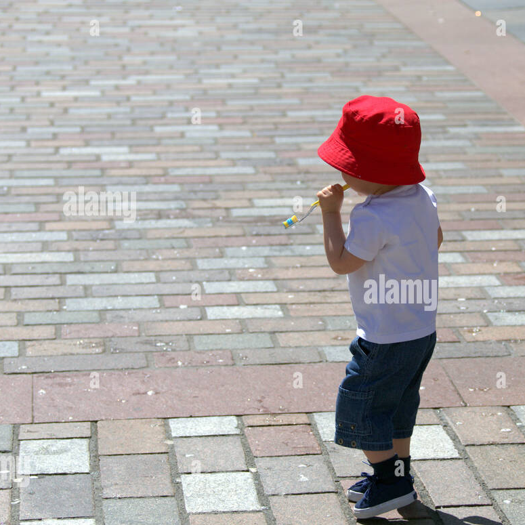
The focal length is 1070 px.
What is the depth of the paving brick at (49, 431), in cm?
369.7
